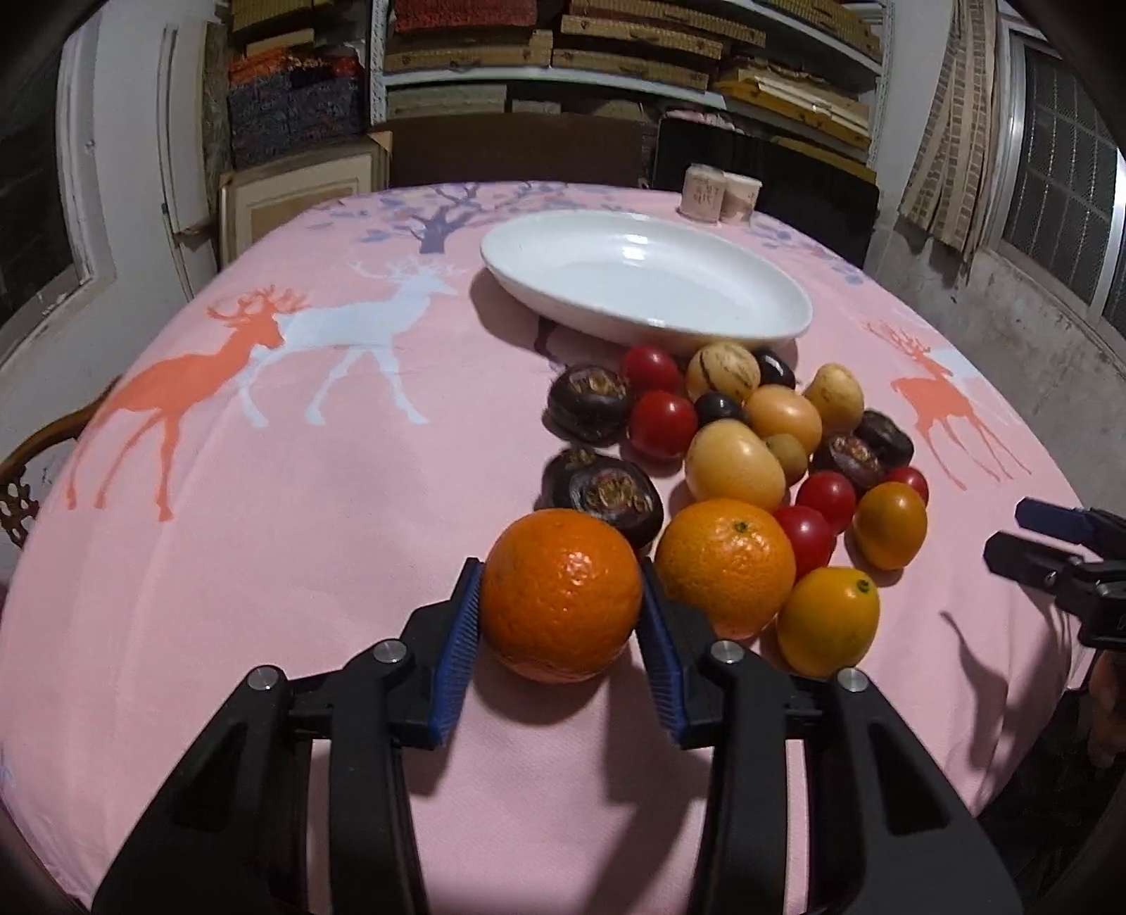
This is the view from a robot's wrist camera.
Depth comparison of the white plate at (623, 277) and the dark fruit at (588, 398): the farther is the white plate.
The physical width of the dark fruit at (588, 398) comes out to 0.037 metres.
